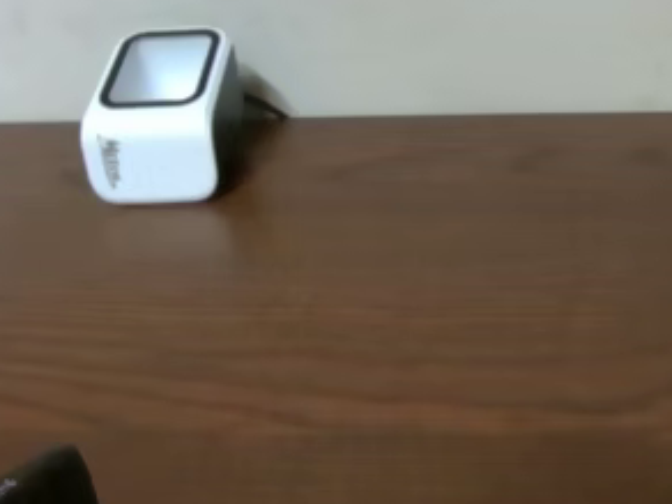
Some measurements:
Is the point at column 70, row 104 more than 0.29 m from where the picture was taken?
yep

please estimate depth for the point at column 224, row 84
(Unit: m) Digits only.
0.532

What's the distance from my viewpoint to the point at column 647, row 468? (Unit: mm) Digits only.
290

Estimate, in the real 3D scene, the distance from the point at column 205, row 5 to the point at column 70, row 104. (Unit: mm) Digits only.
158

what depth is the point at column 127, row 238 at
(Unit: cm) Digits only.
50.0

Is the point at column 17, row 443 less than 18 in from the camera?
yep

